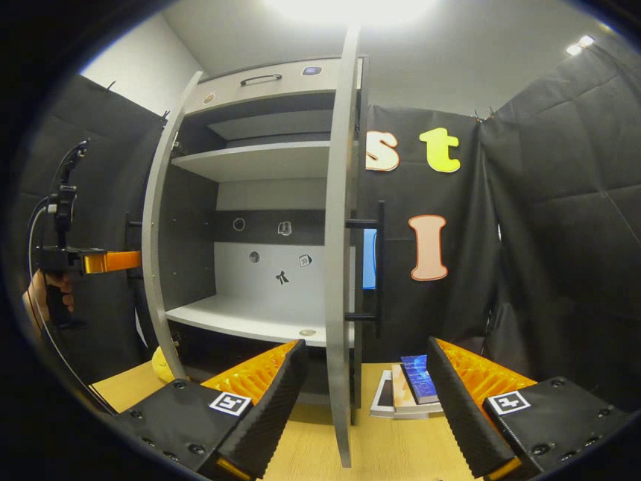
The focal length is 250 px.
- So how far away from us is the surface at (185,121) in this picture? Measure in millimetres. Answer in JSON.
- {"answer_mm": 191}
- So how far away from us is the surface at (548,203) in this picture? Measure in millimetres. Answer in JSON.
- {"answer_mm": 185}
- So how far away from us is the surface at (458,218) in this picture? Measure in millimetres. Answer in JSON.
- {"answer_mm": 354}
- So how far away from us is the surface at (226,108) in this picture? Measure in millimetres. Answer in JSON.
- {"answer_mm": 184}
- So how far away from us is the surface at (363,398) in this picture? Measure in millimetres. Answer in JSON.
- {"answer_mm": 235}
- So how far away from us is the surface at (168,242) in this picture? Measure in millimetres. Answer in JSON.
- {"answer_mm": 209}
